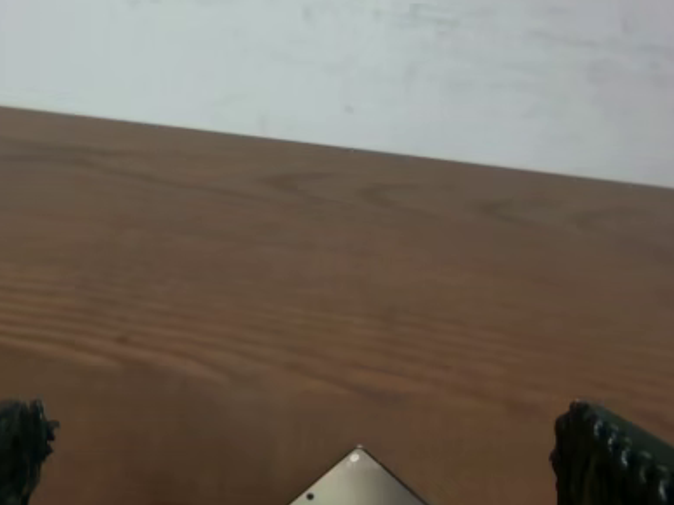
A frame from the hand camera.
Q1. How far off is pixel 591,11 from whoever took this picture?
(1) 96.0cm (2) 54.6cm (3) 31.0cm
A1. (2) 54.6cm

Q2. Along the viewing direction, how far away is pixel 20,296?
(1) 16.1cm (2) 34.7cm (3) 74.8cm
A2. (2) 34.7cm

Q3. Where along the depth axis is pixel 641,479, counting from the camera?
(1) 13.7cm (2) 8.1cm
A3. (2) 8.1cm

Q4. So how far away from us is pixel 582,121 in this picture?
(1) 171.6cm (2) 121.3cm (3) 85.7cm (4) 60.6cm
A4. (4) 60.6cm

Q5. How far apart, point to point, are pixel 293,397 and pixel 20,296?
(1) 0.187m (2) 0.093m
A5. (1) 0.187m

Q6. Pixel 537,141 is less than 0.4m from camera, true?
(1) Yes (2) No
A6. (2) No

